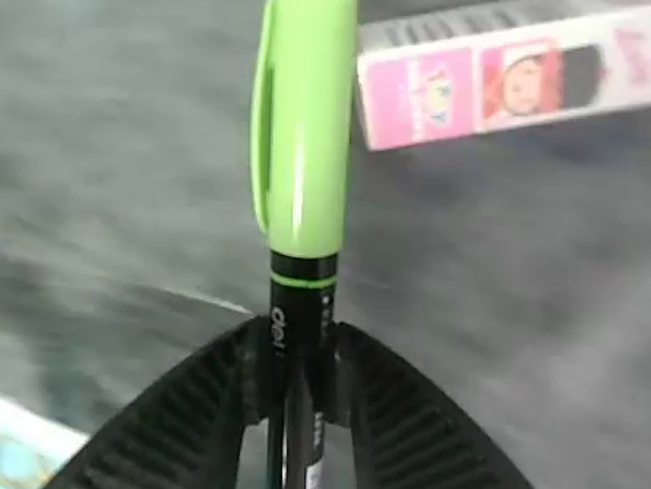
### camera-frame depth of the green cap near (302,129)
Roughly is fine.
102 millimetres

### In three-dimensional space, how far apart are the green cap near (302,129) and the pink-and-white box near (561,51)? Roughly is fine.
42 millimetres

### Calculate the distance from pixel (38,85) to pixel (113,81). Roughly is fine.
13 millimetres

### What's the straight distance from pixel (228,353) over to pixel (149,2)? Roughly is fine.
62 millimetres

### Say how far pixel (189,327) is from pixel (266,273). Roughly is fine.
20 millimetres

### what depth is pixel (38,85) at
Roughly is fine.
116 millimetres

